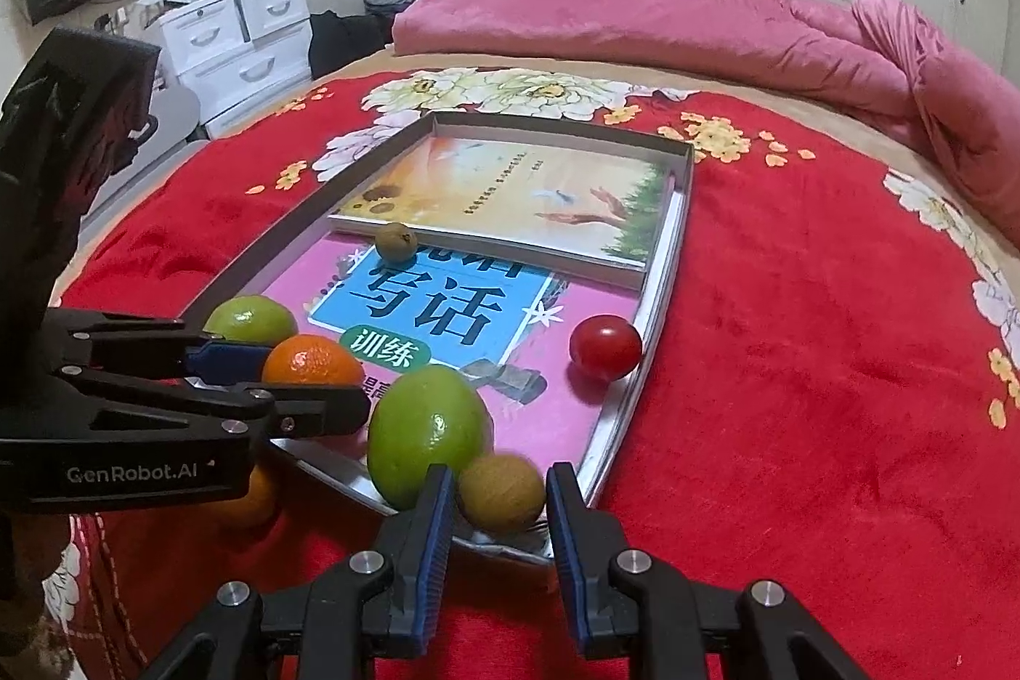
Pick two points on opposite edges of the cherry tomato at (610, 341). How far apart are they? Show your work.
Physical size: about 2.7 cm
Opposite edges: (582, 370), (629, 323)
Size in the image = sqrt((629 - 582)^2 + (370 - 323)^2) = 66 px
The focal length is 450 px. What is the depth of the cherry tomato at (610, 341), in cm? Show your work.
Distance = focal length * physical size / size in the image = 450 * 2.7 / 66 = 18.4 cm
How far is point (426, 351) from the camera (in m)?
0.204
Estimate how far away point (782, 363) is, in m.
0.177
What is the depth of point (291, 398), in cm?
13.4
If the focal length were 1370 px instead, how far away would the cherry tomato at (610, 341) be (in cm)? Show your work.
Distance = focal length * physical size / size in the image = 1370 * 2.7 / 66 = 56.0 cm
